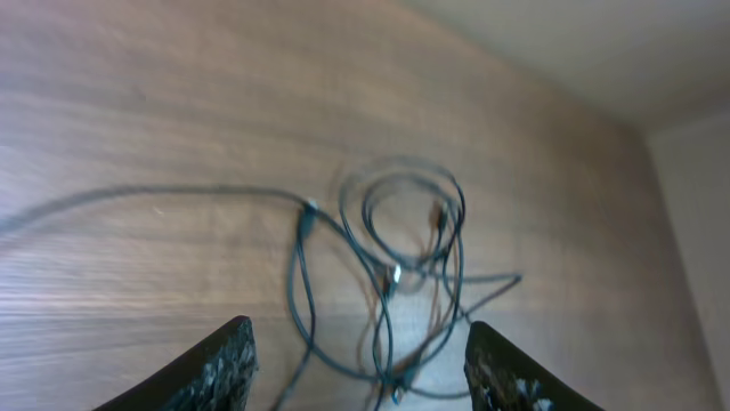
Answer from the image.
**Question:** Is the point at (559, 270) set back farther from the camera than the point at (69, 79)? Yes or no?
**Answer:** yes

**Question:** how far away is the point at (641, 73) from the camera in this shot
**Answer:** about 660 millimeters

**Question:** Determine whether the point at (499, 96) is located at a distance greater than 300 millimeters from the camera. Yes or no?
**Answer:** yes

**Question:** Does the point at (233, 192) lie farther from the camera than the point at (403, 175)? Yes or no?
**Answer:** no

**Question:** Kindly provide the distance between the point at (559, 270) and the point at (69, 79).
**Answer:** about 575 millimeters

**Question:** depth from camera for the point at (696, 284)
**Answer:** about 777 millimeters

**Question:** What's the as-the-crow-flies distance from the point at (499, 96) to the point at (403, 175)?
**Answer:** about 260 millimeters

